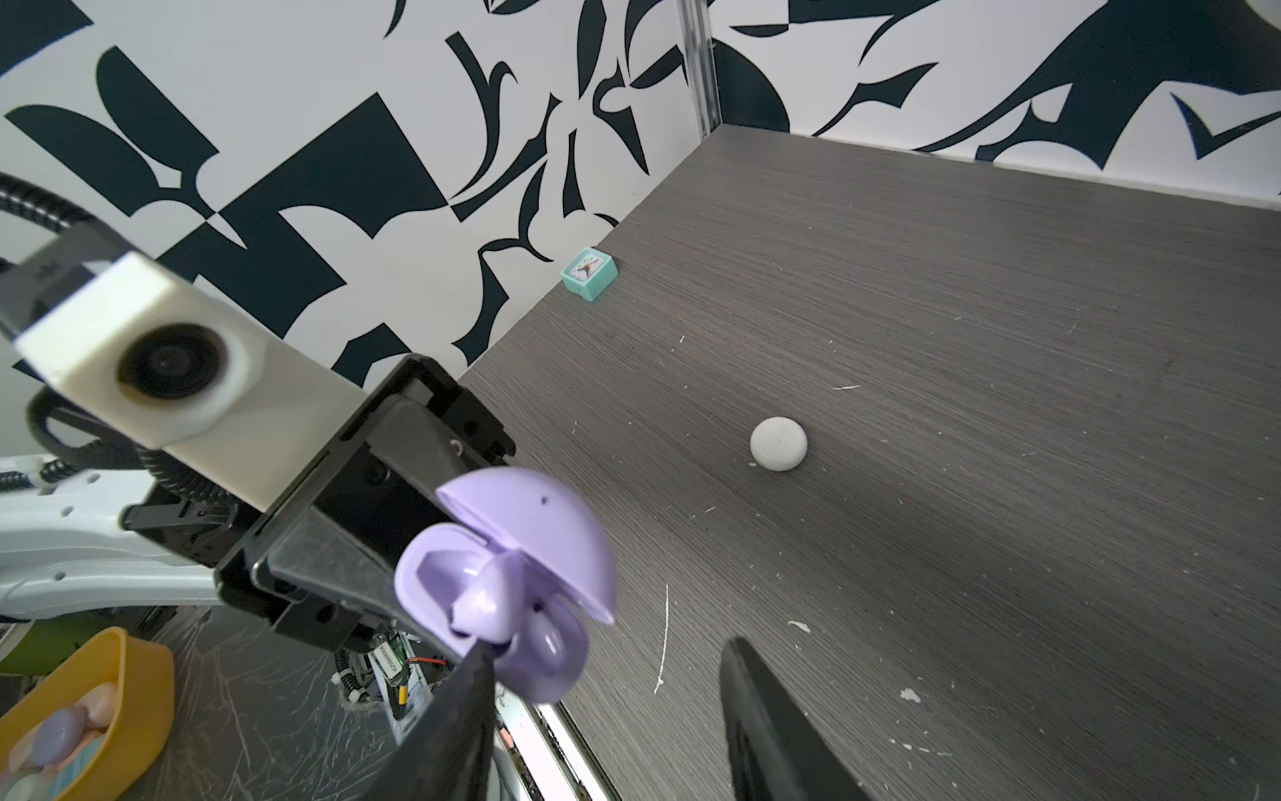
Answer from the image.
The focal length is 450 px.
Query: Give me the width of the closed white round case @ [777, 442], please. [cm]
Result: 5.1
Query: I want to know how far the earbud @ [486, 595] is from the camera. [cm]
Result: 9.1
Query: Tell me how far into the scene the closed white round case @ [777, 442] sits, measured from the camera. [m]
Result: 0.410
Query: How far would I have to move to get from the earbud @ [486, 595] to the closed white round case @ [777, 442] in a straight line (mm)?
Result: 365
